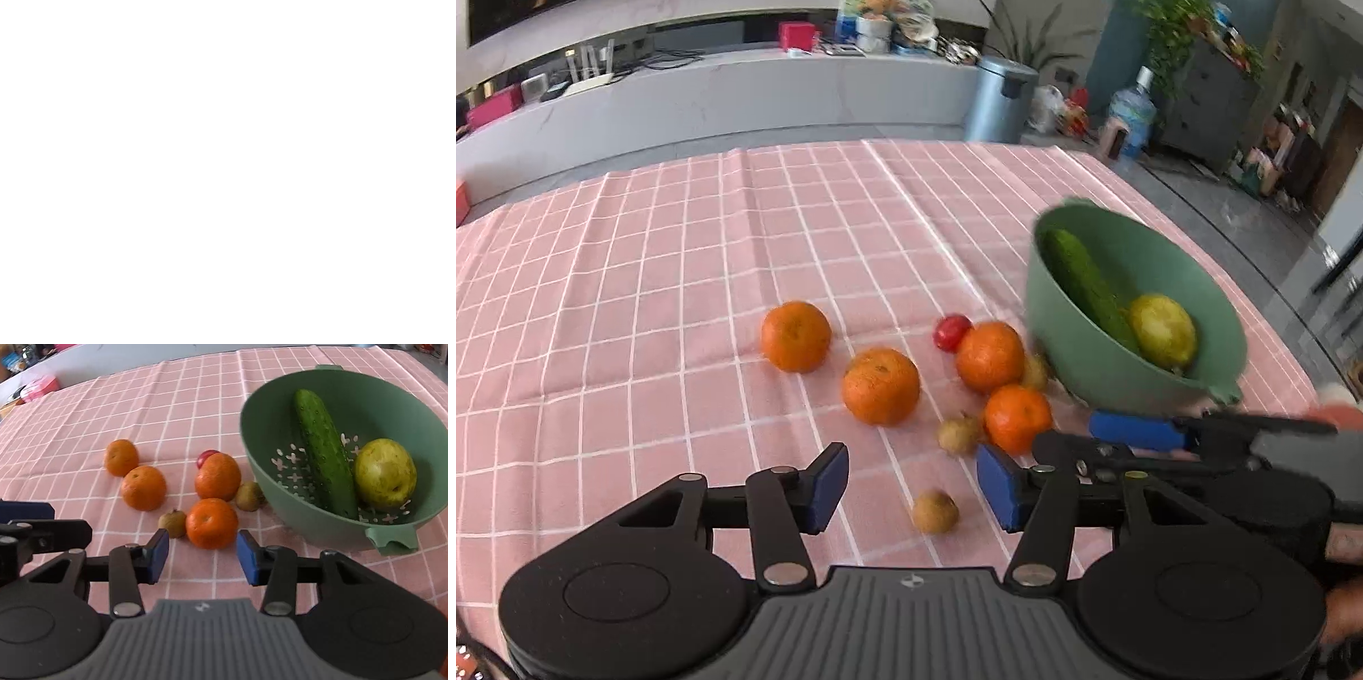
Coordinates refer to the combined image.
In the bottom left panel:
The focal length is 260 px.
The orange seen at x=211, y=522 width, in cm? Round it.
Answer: 4 centimeters.
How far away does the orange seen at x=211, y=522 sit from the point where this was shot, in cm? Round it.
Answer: 20 centimeters.
